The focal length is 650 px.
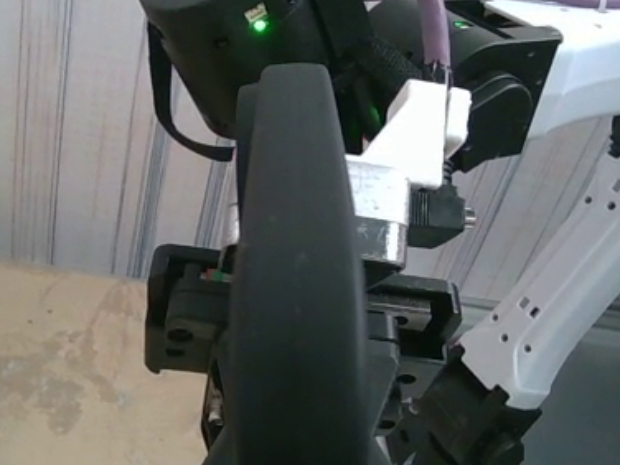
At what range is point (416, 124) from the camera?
16.3 centimetres

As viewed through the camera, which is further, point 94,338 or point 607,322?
point 607,322

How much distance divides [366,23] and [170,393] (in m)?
0.445

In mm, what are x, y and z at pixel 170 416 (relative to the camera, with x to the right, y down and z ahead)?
(-125, 165, 575)

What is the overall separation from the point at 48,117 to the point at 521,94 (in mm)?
558

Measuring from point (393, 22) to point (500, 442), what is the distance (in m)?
0.349

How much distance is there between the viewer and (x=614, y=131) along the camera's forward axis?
1.451 feet

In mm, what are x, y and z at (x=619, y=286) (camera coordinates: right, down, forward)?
(212, 37, 451)

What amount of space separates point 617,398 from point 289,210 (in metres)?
0.825

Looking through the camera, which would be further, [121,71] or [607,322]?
[607,322]

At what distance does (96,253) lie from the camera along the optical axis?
776mm

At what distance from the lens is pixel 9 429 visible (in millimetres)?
518

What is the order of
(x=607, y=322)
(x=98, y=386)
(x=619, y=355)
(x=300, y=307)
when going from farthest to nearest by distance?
1. (x=607, y=322)
2. (x=619, y=355)
3. (x=98, y=386)
4. (x=300, y=307)

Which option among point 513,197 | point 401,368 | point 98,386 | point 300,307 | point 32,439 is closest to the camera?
point 300,307

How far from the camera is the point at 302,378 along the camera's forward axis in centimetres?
5.2

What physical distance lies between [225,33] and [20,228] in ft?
2.041

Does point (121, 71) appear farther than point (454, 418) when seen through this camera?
Yes

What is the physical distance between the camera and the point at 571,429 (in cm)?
70.8

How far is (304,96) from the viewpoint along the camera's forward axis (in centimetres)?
8.9

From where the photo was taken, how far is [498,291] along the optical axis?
0.874 meters

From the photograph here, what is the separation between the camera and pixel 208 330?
0.651ft

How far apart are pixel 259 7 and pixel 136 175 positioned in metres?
0.547

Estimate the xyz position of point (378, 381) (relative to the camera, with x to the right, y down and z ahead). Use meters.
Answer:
(0.020, 0.044, 0.191)
